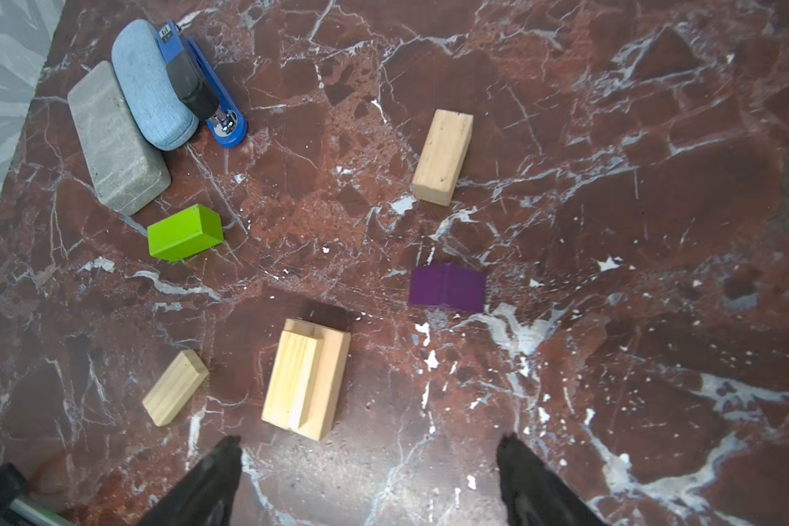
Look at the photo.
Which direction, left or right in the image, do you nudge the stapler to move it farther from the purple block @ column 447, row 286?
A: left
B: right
A
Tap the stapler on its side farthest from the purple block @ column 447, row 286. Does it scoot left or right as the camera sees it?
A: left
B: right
B
